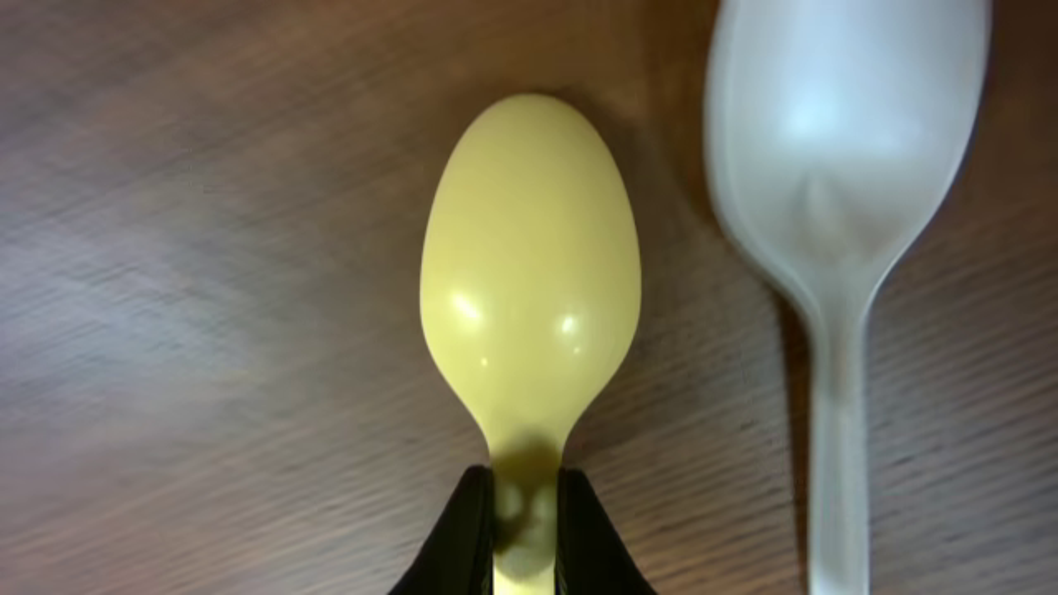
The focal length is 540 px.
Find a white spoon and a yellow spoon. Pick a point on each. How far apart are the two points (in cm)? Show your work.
White spoon: at (847, 76), depth: about 8.3 cm
Yellow spoon: at (531, 253), depth: about 8.2 cm
Difference in the image plane: about 5.7 cm
Depth difference = 8.3 - 8.2 = 0.1 cm
Distance = sqrt(difference in the image plane^2 + depth difference^2) = sqrt(5.7^2 + 0.1^2) = 5.7 cm
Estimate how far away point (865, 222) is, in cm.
9.0
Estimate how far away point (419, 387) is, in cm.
10.2
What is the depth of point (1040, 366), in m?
0.100
